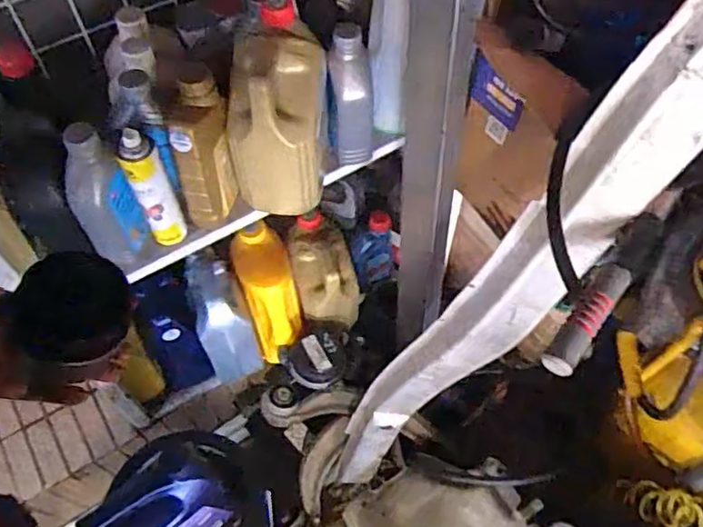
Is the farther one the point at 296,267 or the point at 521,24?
the point at 296,267

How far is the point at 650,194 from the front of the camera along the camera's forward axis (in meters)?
0.660

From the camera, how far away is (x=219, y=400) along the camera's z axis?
150.1 centimetres

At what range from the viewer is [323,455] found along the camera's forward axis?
1.325 meters

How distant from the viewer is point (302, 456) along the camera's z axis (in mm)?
1356

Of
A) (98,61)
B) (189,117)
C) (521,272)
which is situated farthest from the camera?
(98,61)

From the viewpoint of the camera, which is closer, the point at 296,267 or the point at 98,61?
the point at 98,61

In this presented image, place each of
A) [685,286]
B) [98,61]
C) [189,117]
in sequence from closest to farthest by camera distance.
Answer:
[189,117] < [98,61] < [685,286]

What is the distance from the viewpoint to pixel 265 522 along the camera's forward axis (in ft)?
3.922

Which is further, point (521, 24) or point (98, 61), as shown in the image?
point (98, 61)

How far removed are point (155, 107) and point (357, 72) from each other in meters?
0.289

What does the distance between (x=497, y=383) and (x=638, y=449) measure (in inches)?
12.32

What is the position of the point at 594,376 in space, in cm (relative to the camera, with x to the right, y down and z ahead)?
(52.6, 24.5, 135.5)

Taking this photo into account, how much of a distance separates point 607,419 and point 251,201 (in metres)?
0.889

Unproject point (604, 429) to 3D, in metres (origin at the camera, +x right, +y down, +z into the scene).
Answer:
(0.533, 0.350, 1.319)

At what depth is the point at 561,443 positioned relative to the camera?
1.341 metres

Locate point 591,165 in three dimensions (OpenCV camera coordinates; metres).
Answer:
(0.254, -0.104, 0.663)

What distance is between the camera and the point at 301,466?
1.328 m

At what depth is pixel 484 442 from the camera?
1386mm

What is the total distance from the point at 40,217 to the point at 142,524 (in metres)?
0.469

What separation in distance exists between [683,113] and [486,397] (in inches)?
36.66

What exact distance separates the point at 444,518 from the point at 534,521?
0.528 ft

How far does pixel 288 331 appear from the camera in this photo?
130.4 cm
